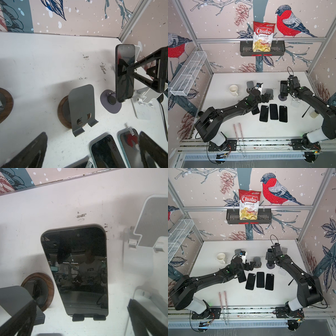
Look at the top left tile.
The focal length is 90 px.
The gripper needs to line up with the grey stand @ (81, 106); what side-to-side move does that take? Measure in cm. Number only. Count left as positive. 2.1
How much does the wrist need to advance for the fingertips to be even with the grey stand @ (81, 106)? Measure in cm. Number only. 11.0
